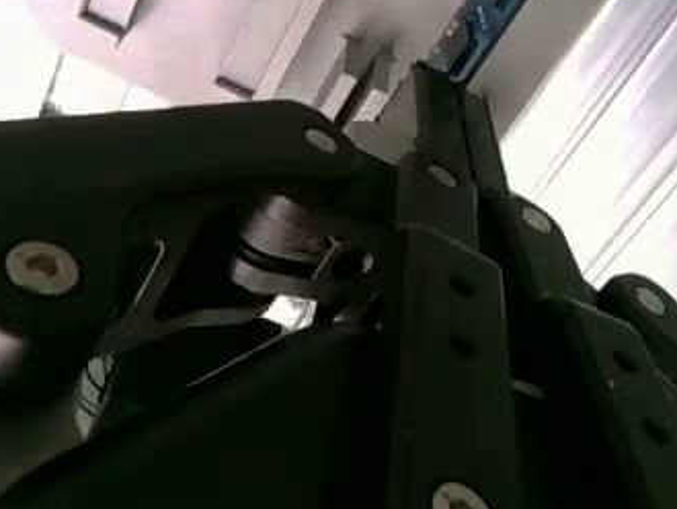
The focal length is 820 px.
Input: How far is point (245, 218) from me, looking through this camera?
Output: It's roughly 112 mm from the lens.
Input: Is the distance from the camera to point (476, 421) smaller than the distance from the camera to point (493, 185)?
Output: Yes
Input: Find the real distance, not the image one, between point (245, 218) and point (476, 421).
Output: They're about 47 mm apart.
